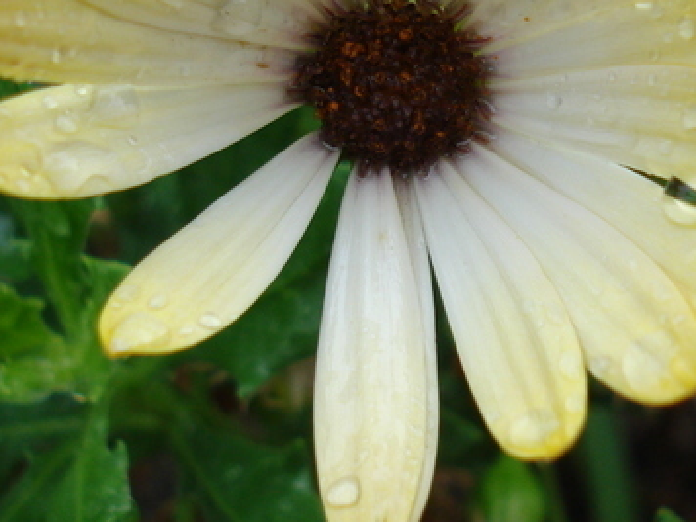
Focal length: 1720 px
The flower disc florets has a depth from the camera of 13.4 centimetres.
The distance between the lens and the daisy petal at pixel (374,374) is 12.1 centimetres.
